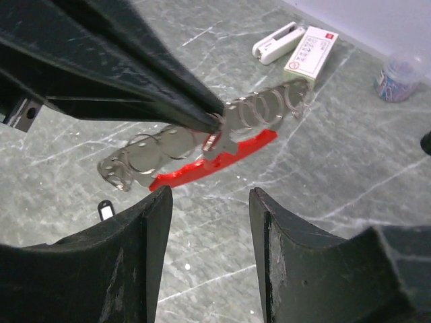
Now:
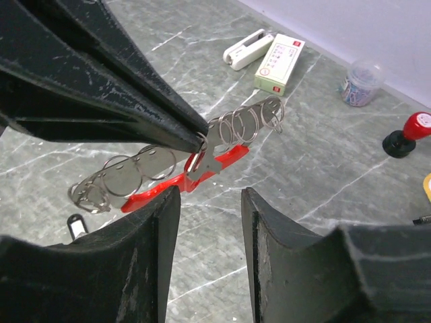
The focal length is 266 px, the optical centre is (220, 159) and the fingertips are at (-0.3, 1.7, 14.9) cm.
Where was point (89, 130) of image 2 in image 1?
[114, 110]
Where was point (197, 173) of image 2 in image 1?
[213, 153]
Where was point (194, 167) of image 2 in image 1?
[211, 147]
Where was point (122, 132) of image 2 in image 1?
[144, 112]
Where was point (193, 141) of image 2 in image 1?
[209, 121]
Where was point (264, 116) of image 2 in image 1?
[290, 99]
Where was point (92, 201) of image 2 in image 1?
[119, 177]
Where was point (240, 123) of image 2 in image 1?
[263, 104]
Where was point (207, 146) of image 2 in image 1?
[224, 127]
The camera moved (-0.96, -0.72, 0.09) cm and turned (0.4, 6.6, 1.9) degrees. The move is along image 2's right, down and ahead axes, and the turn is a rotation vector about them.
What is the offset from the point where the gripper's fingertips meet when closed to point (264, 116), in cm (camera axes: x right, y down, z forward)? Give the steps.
In image 1: (290, 99)
Lens distortion: too large to triangulate
Estimated depth ≈ 18.3 cm
Right of the camera = (x - centre x) × depth / focal length = (264 - 220) × 18.3 / 266 = 3.0 cm
Down from the camera = (y - centre y) × depth / focal length = (116 - 159) × 18.3 / 266 = -3.0 cm
Offset = (right, down, depth) - fingertips = (3.0, -3.0, 18.3) - (-0.3, 1.7, 14.9) = (3.3, -4.7, 3.4) cm
Between the fingers? no
